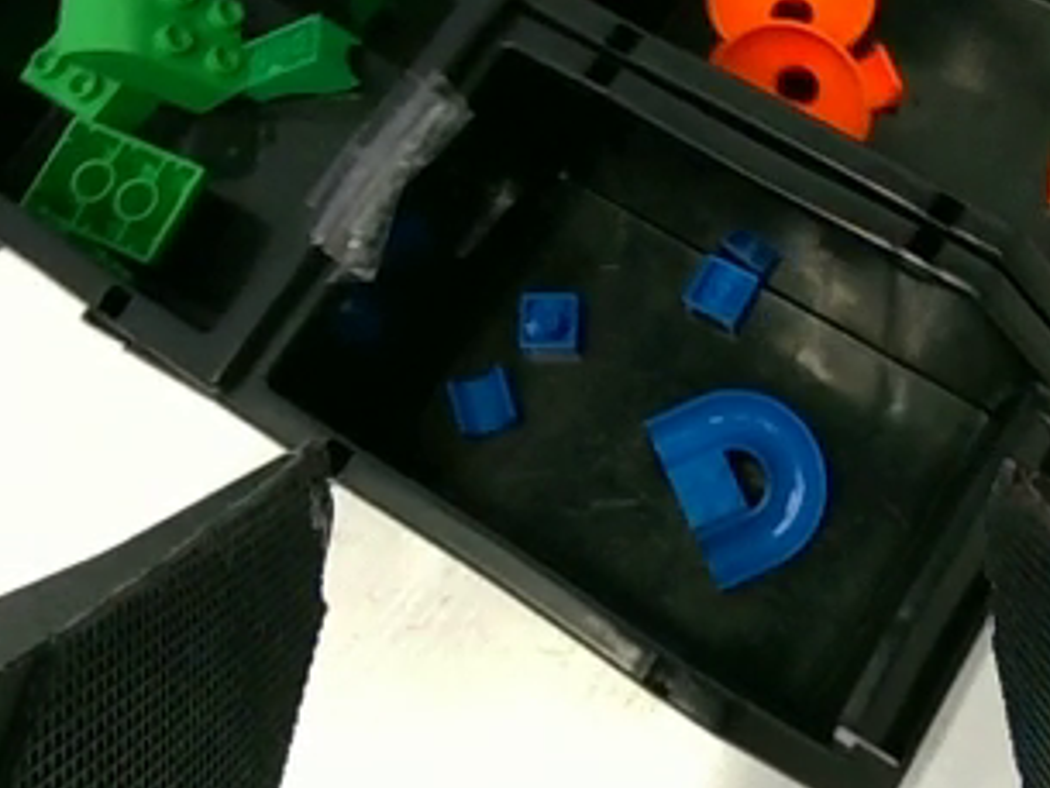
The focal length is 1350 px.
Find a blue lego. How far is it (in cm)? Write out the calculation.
Position in the image: (697, 435)
Opposite edges: (711, 393), (788, 559)
Size in pixels = √((788 − 711)² + (559 − 393)²) = 183 px
Real size ≈ 4.8 cm
Depth = focal length × real size ÷ size in pixels = 1350 × 4.8 ÷ 183 = 35.4 cm
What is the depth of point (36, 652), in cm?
9.0
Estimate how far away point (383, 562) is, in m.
0.375
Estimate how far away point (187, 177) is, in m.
0.391
